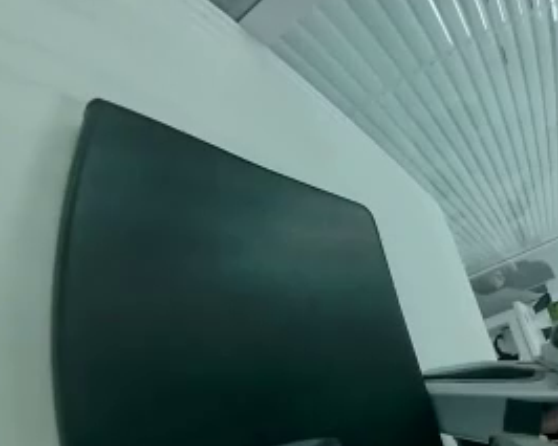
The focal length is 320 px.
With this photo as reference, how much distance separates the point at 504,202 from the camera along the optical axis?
2.097ft

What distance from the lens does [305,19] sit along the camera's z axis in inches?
11.29

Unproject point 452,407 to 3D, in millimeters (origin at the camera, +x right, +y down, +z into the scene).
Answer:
(82, 94, 126)

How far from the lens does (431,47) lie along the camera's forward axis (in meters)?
0.315

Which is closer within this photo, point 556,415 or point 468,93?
point 556,415

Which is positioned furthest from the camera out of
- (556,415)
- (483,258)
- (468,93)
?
(483,258)

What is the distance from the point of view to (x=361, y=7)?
280 millimetres

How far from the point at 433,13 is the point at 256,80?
0.189 meters

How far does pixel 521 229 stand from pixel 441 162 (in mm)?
577

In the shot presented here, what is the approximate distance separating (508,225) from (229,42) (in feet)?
2.813

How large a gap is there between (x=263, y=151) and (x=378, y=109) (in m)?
0.223

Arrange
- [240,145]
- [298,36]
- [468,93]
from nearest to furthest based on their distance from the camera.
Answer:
[240,145], [298,36], [468,93]

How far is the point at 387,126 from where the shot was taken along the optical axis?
41.9 cm

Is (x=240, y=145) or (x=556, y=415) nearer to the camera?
(x=556, y=415)

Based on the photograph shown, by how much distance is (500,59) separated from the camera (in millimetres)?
322

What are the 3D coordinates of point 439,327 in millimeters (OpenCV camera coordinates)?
(173, 116, 307)

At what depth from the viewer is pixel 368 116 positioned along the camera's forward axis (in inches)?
15.85

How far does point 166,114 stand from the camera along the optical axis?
0.645 feet

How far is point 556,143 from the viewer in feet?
1.498

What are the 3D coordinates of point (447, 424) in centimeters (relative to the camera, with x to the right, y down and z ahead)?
(8.0, 10.5, 12.6)

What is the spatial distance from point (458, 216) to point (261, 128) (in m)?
0.595

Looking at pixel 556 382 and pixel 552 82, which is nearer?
pixel 556 382

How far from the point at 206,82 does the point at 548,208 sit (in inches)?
36.33
